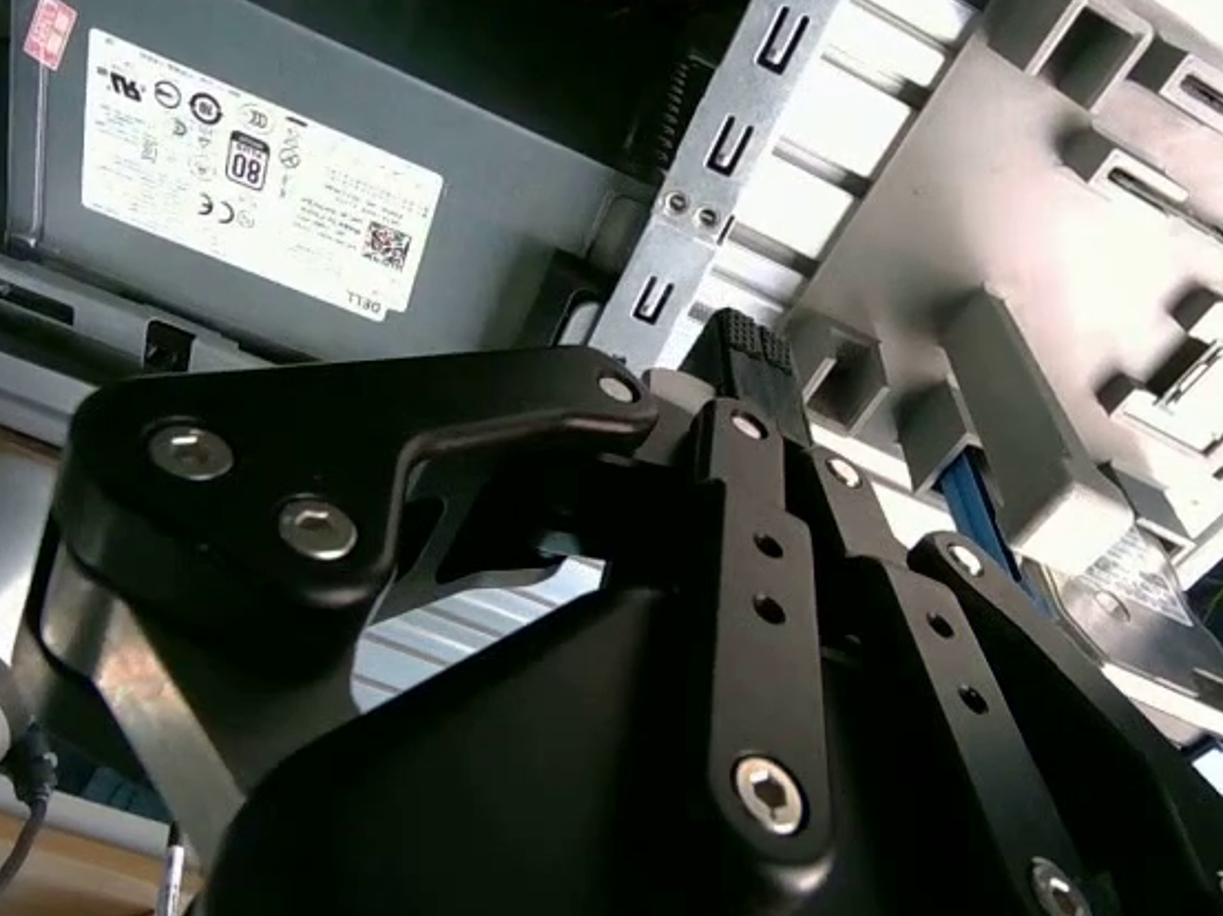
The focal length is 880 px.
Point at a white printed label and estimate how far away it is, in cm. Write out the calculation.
Pixel: (202, 164)
Opposite edges: (88, 117), (422, 251)
Size in the image = √((422 − 88)² + (251 − 117)²) = 360 px
True size ≈ 7.7 cm
Distance from the camera = focal length × true size ÷ size in the image = 880 × 7.7 ÷ 360 = 18.8 cm
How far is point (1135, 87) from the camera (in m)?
0.321
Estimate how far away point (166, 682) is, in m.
0.066
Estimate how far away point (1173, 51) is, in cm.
29.9
